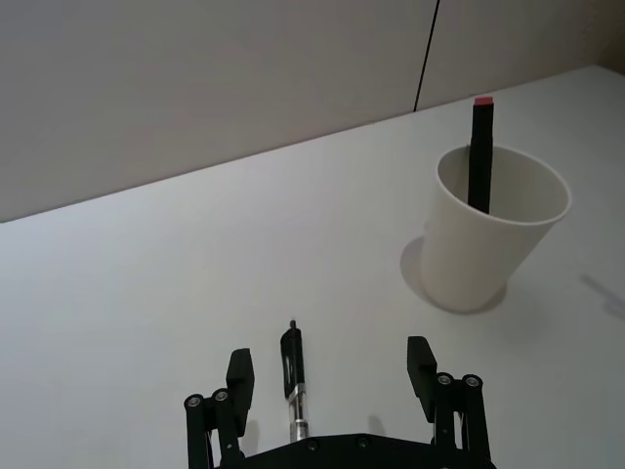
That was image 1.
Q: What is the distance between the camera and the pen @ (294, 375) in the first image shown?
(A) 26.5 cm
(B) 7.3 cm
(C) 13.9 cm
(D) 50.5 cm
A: (A)
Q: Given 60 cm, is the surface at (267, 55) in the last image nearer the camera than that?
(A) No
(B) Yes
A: (B)
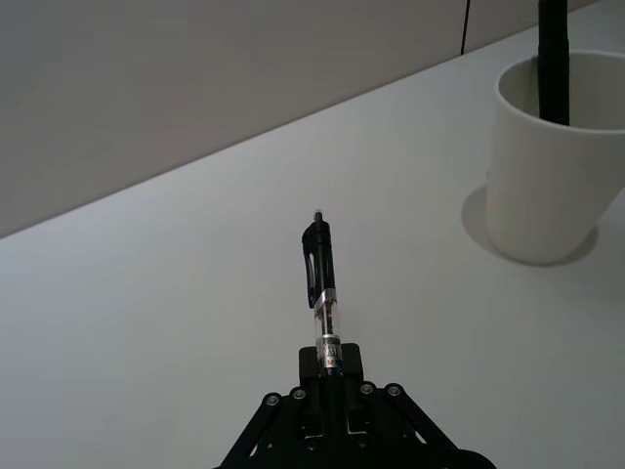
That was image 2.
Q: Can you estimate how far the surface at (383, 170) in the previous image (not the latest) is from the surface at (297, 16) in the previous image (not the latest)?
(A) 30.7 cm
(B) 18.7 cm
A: (B)
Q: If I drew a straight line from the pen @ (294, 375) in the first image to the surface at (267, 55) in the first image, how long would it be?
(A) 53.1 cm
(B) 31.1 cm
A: (B)
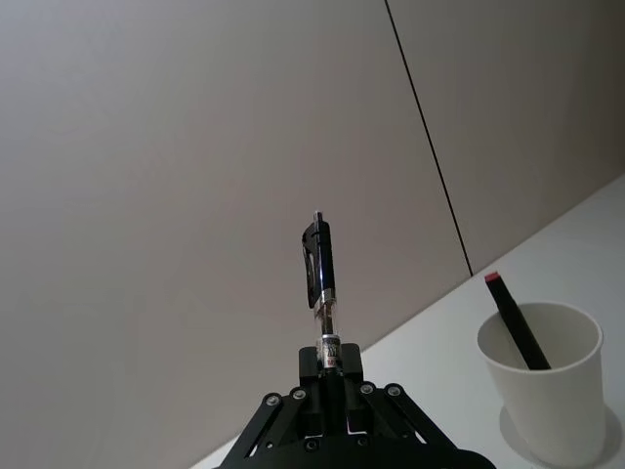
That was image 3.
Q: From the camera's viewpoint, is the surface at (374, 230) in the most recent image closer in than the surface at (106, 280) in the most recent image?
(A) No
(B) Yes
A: (A)
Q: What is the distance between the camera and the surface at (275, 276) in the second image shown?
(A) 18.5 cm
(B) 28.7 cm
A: (B)
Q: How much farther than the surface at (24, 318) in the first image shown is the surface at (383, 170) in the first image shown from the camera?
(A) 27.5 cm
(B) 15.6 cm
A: (B)
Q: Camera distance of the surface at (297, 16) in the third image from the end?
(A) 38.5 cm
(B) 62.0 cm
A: (A)
